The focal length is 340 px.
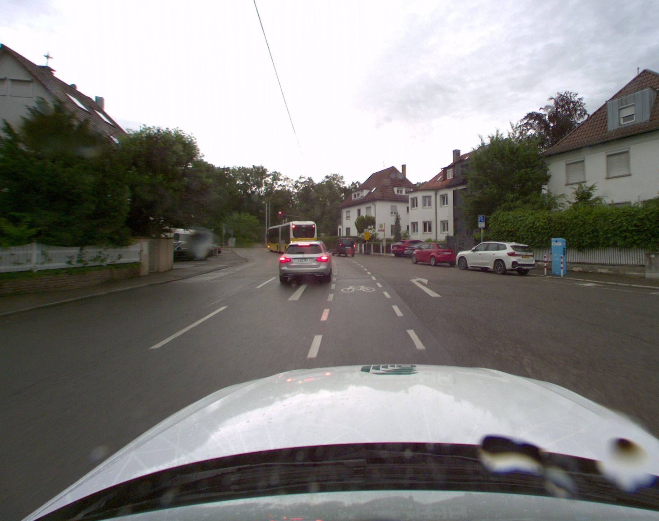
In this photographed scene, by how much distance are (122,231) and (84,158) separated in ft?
9.88

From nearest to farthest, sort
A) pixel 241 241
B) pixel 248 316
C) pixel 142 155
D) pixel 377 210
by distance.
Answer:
pixel 248 316, pixel 142 155, pixel 377 210, pixel 241 241

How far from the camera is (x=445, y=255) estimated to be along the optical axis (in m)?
20.5

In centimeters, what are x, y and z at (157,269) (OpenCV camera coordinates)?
(-835, 37, 1878)

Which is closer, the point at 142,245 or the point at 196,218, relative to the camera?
the point at 142,245

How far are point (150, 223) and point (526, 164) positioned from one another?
22913 millimetres

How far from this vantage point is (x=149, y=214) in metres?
17.5

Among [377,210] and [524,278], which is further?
[377,210]

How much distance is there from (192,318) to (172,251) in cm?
1480

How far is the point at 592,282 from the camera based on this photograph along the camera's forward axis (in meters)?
11.9

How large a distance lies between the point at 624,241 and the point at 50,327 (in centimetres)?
1926

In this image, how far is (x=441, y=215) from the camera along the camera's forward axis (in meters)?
38.2

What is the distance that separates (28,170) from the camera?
12493 mm

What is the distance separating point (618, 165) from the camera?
17458 mm

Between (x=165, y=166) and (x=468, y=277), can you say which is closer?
(x=468, y=277)

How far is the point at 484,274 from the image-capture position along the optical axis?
45.4 feet

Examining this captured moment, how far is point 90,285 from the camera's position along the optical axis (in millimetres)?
13990

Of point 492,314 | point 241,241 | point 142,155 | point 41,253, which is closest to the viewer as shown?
point 492,314

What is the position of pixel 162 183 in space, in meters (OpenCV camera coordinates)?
(-7.89, -3.76, 17.88)

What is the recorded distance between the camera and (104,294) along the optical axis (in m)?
11.9

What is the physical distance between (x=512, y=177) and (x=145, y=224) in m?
21.9

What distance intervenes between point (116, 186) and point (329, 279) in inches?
359

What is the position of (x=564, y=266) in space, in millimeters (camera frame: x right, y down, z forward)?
(11346, 330, 14785)
